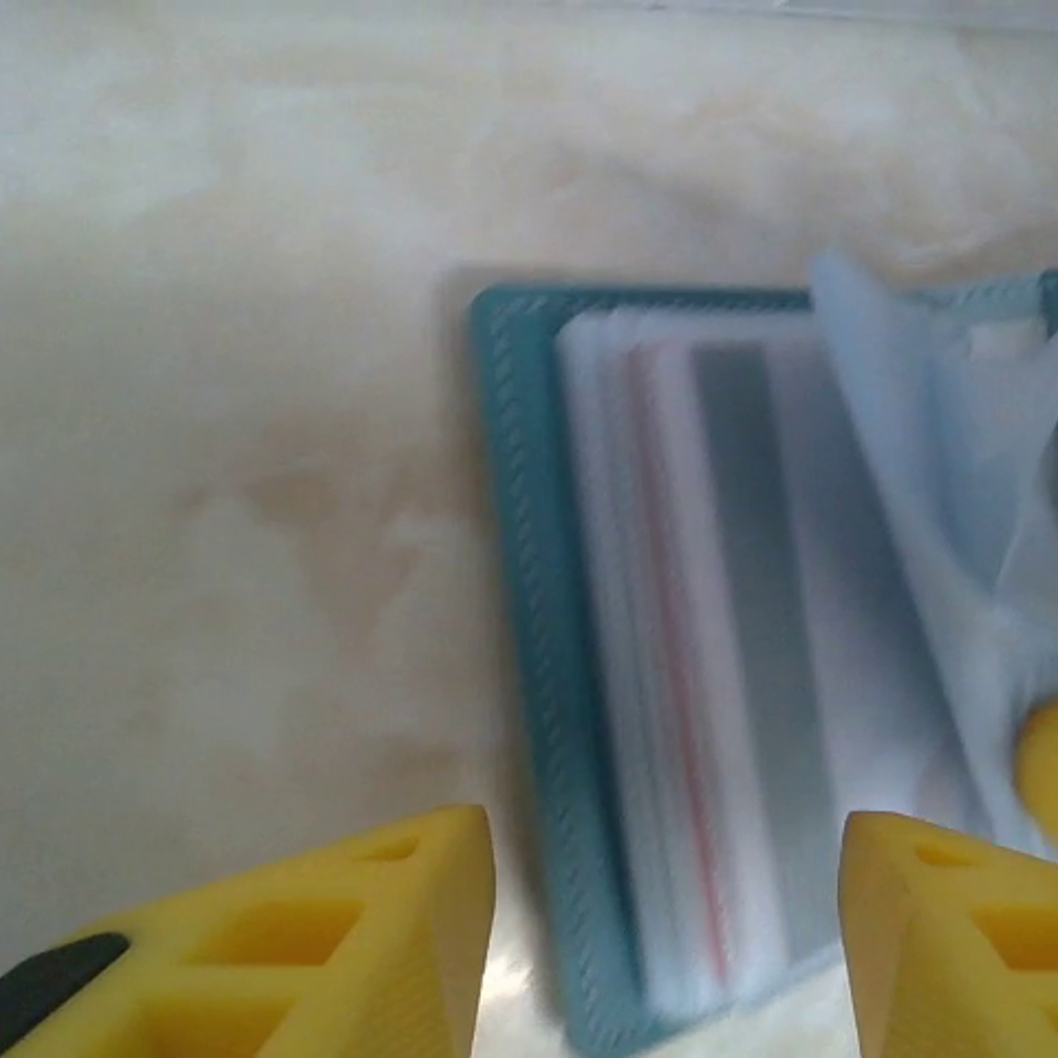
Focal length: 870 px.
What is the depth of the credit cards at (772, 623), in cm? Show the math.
Real size ≈ 9.5 cm
Edges: (730, 312), (819, 961)
Size in the image = √((819 - 730)² + (961 - 312)²) = 655 px
Distance from the camera = focal length · real size / size in the image = 870 · 9.5 / 655 = 12.6 cm
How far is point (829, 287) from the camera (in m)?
0.12
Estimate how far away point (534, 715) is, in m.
0.11
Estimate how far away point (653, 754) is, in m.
0.12
